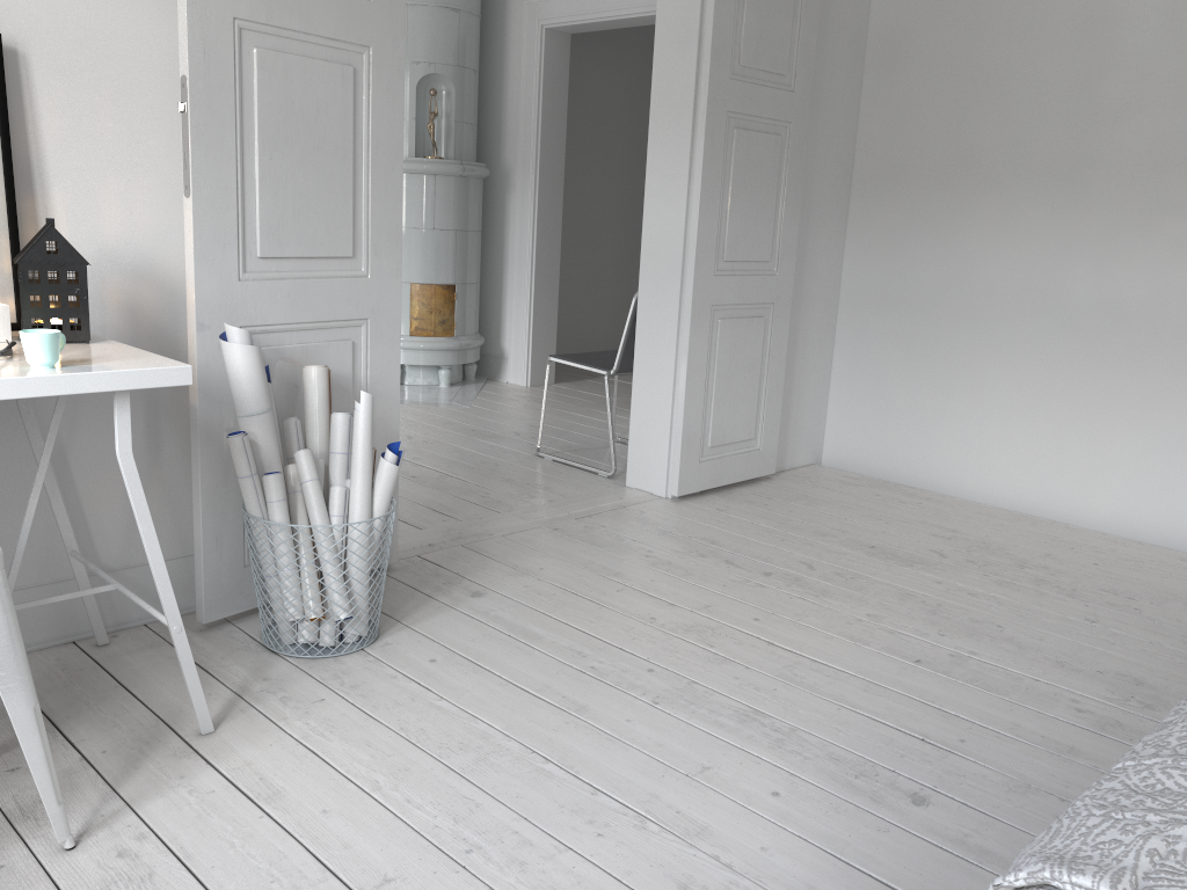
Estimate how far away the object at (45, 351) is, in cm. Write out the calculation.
Endpoints: (20, 341), (66, 341)
Physical size: about 8.0 cm
Apparent size = 66 - 20 = 46 px
Focal length: about 1030 px
Depth = focal length * physical size / apparent size = 1030 * 8.0 / 46 = 179.1 cm
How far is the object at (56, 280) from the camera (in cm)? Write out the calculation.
Endpoints: (48, 218), (53, 328)
Physical size: about 22.4 cm
Apparent size = sqrt((53 - 48)^2 + (328 - 218)^2) = 110 px
Depth = focal length * physical size / apparent size = 1030 * 22.4 / 110 = 209.7 cm
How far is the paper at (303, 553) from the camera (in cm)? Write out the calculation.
Endpoints: (292, 462), (316, 627)
Physical size: about 41.4 cm
Apparent size = sqrt((316 - 292)^2 + (627 - 462)^2) = 167 px
Depth = focal length * physical size / apparent size = 1030 * 41.4 / 167 = 255.3 cm
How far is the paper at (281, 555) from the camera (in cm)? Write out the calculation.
Endpoints: (271, 472), (295, 620)
Physical size: about 36.5 cm
Apparent size = sqrt((295 - 271)^2 + (620 - 472)^2) = 150 px
Depth = focal length * physical size / apparent size = 1030 * 36.5 / 150 = 250.6 cm
